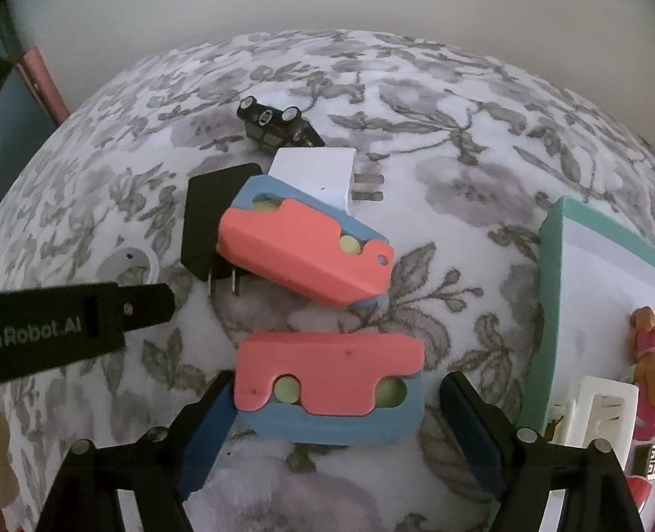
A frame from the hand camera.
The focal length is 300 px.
**Question:** Looking at this photo, what's the depth of point (394, 519) (metres)? Return JSON.
**Answer:** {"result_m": 0.083}

**Question:** which one closer to camera, point (480, 347) or point (161, 244)? Return JSON.
**Answer:** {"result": "point (480, 347)"}

**Question:** Please report the distance between the lens and point (517, 333). (Unit: metres) Return JSON.
**Answer:** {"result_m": 0.115}

**Question:** Distance of point (161, 244) relative to point (394, 519) (metres)? Return JSON.
**Answer:** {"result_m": 0.190}

**Question:** depth of point (110, 373)
(Unit: metres) Return JSON.
**Answer:** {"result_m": 0.125}

